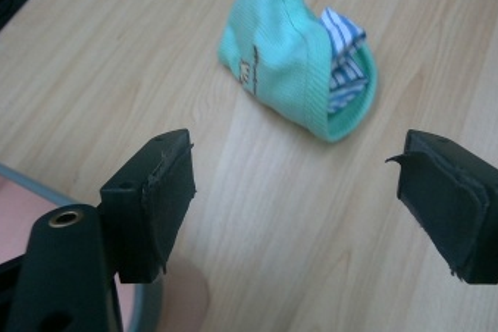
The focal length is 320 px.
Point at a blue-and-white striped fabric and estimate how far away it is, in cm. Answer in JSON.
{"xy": [347, 34], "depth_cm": 21.4}
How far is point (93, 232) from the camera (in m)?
0.067
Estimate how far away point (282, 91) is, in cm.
22.0
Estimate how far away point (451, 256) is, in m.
0.083
